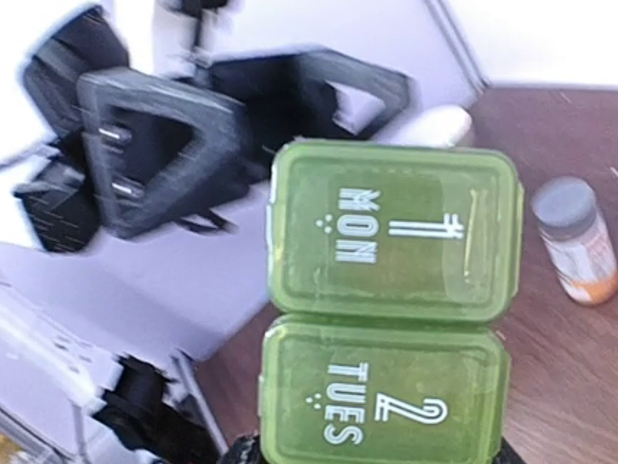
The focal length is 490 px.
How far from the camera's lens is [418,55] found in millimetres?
819

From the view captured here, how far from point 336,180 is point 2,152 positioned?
0.662m

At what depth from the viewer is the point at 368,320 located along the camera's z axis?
76mm

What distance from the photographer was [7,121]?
567 mm

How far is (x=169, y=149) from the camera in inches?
7.06

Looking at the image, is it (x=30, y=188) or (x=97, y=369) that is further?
(x=97, y=369)

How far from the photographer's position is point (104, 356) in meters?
0.491

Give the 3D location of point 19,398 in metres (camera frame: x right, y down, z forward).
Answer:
(-0.459, 0.266, 0.654)

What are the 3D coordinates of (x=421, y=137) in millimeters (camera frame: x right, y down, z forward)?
(170, -143, 717)

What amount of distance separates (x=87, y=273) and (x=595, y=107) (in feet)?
2.499

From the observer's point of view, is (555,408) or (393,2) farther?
(393,2)

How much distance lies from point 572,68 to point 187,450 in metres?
0.768

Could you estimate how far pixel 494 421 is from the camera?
72mm

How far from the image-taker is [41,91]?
257 millimetres

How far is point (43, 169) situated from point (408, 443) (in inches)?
12.27

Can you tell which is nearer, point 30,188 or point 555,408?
point 30,188

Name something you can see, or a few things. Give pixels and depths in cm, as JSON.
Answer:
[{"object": "green pill box", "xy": [391, 286], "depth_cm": 7.4}]

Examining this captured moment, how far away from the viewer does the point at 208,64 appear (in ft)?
0.684
